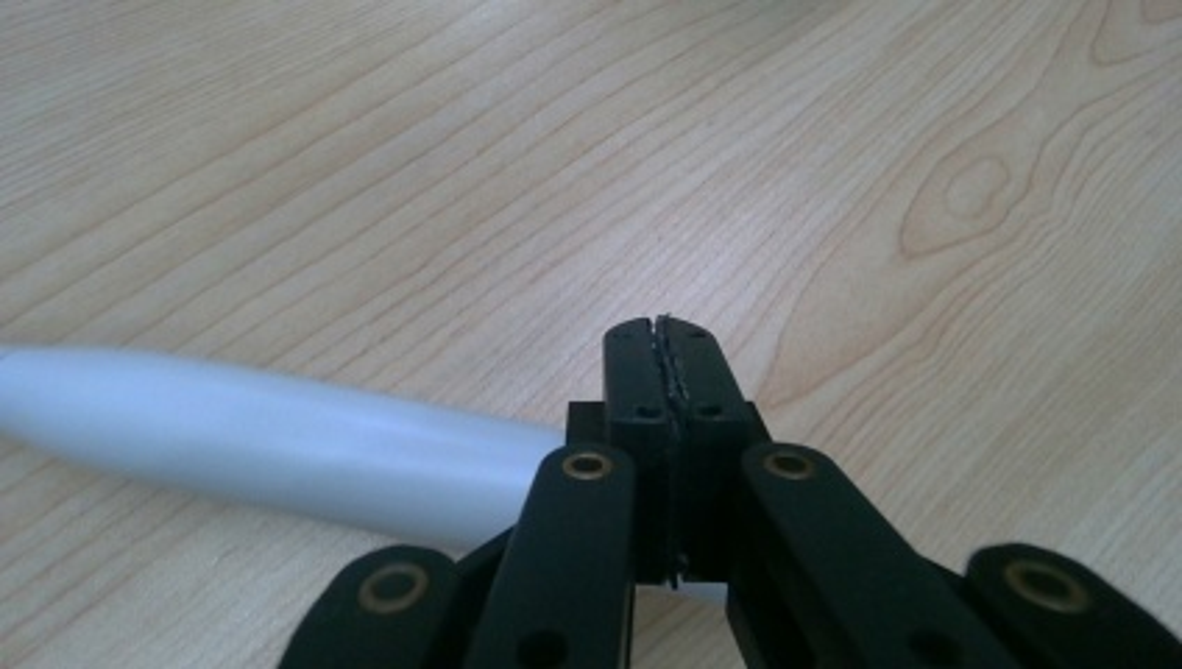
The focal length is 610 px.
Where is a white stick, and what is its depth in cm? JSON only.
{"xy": [411, 469], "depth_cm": 9.6}
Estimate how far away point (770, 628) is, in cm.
6.8
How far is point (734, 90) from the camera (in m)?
0.166
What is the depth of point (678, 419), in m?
0.080
